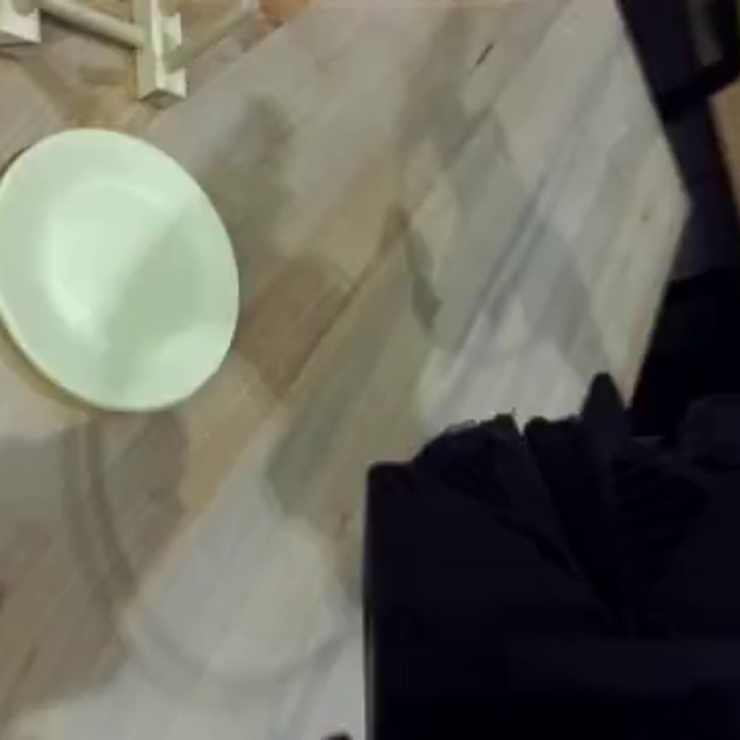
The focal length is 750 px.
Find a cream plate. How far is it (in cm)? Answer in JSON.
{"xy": [109, 257], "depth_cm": 30.7}
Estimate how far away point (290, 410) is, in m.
0.377
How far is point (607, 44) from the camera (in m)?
0.783
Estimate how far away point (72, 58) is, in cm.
31.2
